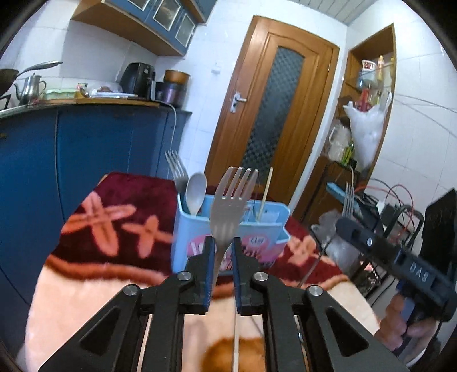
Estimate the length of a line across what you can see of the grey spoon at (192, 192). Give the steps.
Physical size ≈ 2.8 cm
Edges: (185, 191), (205, 195)
Size in the image = sqrt((205 - 185)^2 + (195 - 191)^2) = 20 px
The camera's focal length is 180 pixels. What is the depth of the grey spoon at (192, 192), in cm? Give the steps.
Distance from the camera = focal length * physical size / size in the image = 180 * 2.8 / 20 = 25.2 cm
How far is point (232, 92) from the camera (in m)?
1.28
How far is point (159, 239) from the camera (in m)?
0.29
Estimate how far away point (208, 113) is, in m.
1.44
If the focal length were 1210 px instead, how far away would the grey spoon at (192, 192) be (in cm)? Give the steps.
Distance from the camera = focal length * physical size / size in the image = 1210 * 2.8 / 20 = 169.4 cm
